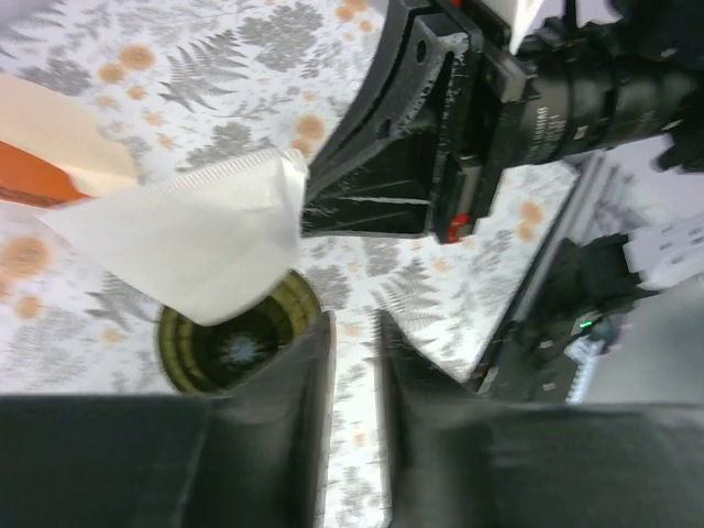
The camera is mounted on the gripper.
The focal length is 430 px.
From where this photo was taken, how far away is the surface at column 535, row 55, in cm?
18.0 centimetres.
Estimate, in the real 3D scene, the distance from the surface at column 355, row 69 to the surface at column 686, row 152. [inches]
21.0 inches.
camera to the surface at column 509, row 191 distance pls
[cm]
66.4 centimetres.
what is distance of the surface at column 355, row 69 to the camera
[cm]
65.7 centimetres.
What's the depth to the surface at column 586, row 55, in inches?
7.2 inches.
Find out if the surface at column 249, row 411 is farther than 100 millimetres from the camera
Nope.
